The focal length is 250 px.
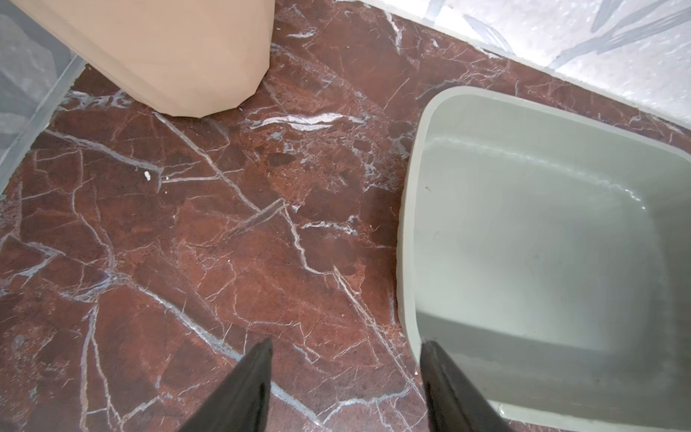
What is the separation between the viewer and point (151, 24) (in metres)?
0.145

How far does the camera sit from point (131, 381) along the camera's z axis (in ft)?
0.640

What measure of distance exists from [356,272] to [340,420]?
115mm

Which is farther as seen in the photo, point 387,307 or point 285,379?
point 387,307

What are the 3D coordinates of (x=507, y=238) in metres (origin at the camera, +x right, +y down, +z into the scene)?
(0.179, 0.023, 0.278)

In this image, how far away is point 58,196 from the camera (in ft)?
0.707

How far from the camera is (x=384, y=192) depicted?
269 millimetres

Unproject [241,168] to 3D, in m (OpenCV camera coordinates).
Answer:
(-0.103, -0.045, 0.249)

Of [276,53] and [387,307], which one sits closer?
[387,307]

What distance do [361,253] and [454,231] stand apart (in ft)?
0.341

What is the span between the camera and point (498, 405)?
0.176 metres

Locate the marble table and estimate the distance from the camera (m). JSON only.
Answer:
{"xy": [220, 241], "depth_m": 0.229}

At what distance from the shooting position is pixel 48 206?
0.212m

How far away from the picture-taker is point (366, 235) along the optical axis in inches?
10.01

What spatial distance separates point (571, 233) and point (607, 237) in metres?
0.051

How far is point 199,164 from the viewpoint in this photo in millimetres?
242

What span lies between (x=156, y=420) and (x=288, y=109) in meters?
0.278

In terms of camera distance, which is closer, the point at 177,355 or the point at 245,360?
the point at 245,360
